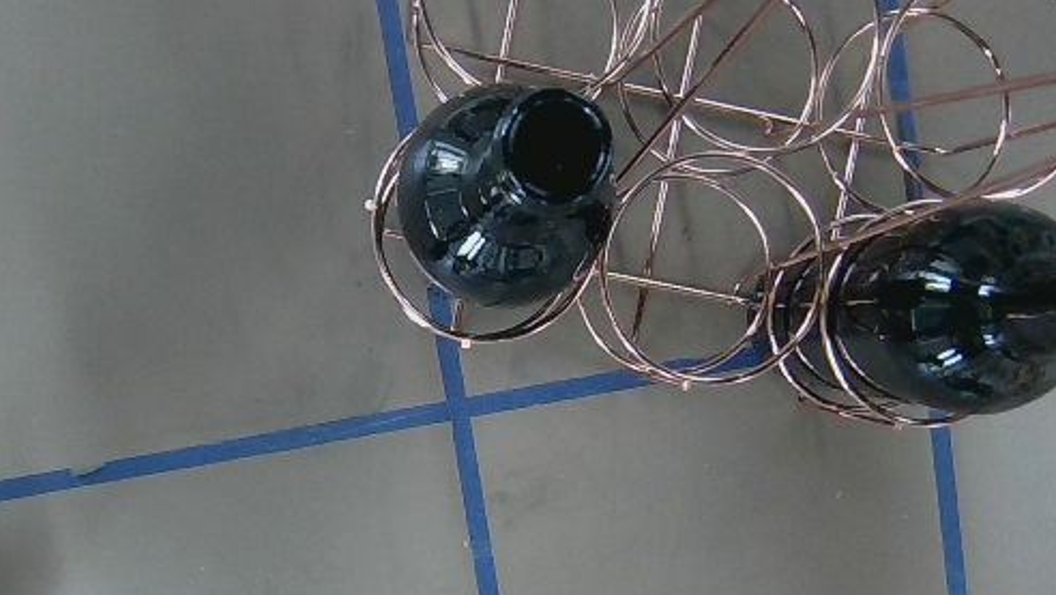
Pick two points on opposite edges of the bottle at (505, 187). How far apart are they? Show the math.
Physical span ≈ 6.7 cm
Edges: (505, 84), (505, 303)
Span in pixels = 303 − 84 = 219 px
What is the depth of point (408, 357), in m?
0.483
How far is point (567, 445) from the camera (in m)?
0.492
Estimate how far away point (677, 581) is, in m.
0.503
